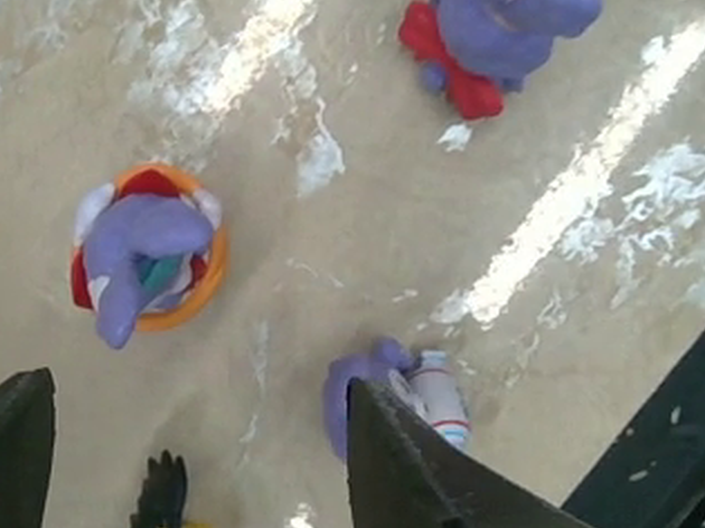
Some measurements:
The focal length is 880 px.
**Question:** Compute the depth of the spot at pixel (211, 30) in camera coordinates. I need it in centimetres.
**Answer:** 29.9 cm.

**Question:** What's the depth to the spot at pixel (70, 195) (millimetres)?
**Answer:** 305 mm.

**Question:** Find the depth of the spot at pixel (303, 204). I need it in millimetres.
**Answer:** 307 mm.

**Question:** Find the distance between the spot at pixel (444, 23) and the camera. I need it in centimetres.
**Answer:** 26.1 cm.

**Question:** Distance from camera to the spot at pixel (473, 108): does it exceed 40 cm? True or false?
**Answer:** False.

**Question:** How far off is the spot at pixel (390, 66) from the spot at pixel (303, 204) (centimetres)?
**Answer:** 5.6 cm.

